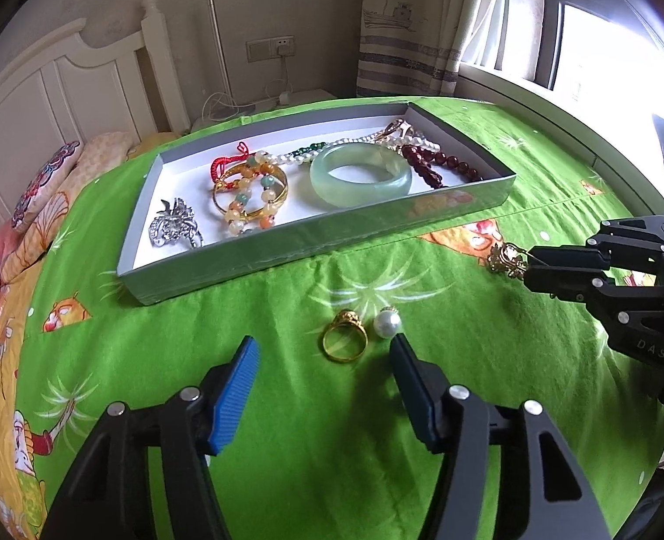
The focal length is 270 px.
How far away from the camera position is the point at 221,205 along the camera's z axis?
7.76 inches

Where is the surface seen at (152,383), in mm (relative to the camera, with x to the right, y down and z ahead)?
(-97, 61, 113)

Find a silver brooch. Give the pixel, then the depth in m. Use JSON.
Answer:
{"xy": [174, 225], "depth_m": 0.170}

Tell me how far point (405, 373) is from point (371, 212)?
90 millimetres

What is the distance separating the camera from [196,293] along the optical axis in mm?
148

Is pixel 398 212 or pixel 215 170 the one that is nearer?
pixel 398 212

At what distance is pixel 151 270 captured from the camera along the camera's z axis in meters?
0.12

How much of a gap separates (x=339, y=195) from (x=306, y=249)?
4.9cm

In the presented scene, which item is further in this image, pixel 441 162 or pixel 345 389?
pixel 441 162

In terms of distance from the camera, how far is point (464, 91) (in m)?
0.51

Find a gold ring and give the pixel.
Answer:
(344,341)

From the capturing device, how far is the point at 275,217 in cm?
18.5

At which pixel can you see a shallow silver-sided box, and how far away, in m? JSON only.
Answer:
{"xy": [307, 248], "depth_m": 0.155}

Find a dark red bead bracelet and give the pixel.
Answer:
(435,161)

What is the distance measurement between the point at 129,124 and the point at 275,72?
57.7 centimetres

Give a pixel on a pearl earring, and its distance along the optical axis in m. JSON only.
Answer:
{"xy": [387, 323], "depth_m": 0.124}

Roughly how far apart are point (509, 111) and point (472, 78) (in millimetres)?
144

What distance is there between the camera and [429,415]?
0.222 ft

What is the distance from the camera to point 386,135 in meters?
0.21

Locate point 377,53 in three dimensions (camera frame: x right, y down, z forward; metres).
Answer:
(0.139, -0.638, 0.596)

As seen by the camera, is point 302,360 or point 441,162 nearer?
point 302,360

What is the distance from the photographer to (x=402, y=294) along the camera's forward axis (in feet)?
0.48

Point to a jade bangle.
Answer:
(361, 174)
